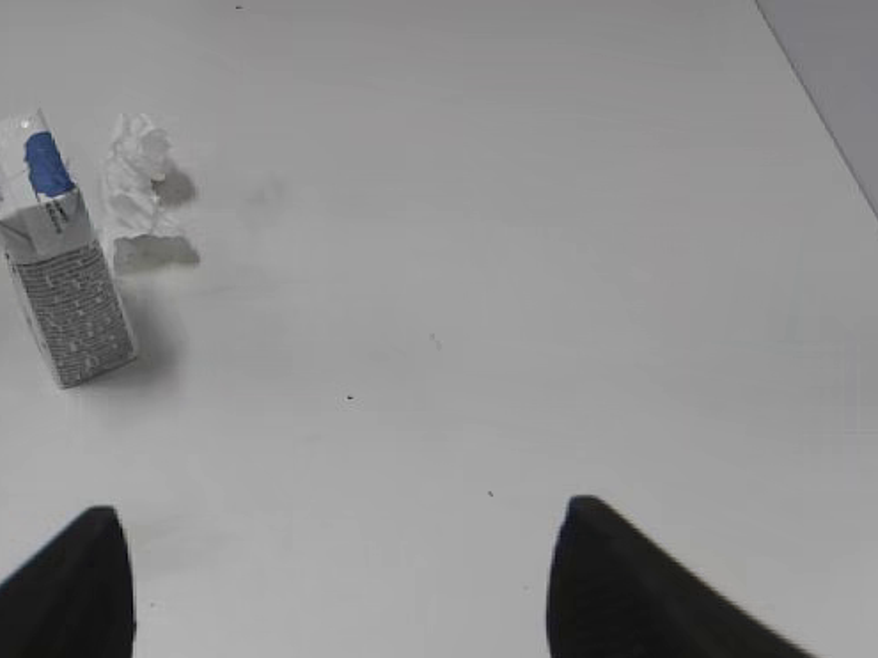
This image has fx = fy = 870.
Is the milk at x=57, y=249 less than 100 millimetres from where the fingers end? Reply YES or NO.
NO
